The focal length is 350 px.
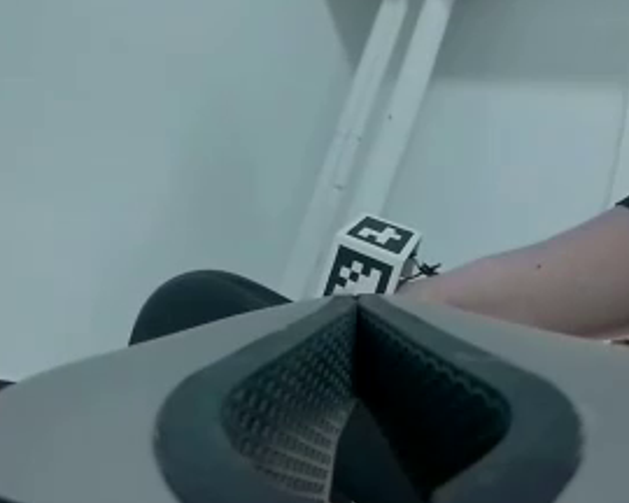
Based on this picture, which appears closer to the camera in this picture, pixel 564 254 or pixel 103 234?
pixel 564 254

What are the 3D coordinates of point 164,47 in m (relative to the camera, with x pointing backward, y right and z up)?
(-0.955, -0.504, 0.614)

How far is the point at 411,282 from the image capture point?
0.320m

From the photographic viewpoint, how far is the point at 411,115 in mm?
949

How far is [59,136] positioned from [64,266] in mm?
424

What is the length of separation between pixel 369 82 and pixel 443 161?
0.361m

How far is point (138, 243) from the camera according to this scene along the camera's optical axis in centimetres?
120.0

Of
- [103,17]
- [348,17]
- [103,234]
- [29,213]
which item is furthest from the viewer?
[348,17]

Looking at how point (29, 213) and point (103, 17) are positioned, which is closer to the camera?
point (103, 17)

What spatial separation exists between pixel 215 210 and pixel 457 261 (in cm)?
86.3

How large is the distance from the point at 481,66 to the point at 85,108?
49.59 inches

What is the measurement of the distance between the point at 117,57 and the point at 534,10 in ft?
4.393

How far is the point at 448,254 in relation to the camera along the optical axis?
1.016 m

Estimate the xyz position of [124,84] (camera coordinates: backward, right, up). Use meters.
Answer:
(-0.947, -0.608, 0.474)

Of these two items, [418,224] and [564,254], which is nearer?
[564,254]

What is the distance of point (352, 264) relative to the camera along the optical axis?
0.315 meters

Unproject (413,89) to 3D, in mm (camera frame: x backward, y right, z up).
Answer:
(-926, 292, 466)

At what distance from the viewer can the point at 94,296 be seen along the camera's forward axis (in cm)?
118.5

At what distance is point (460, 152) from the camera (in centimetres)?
99.0

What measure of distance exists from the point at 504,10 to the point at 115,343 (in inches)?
71.75

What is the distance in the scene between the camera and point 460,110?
3.246 ft

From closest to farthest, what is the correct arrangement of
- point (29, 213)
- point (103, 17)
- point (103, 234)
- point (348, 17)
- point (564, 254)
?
1. point (564, 254)
2. point (103, 17)
3. point (29, 213)
4. point (103, 234)
5. point (348, 17)

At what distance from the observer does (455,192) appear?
39.41 inches
